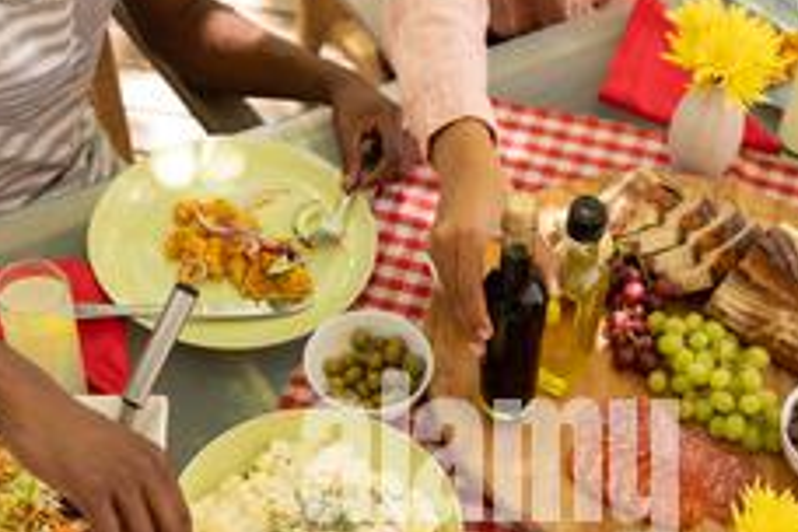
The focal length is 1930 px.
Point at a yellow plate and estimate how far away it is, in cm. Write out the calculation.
Pixel: (239, 183)
Endpoints: (92, 222), (372, 243)
Apparent span = sqrt((372 - 92)^2 + (243 - 222)^2) = 281 px
Real span ≈ 26.5 cm
Depth = focal length * real span / apparent span = 1930 * 26.5 / 281 = 182.0 cm
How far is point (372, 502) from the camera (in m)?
1.629
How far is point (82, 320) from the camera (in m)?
1.740
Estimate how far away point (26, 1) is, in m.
1.771
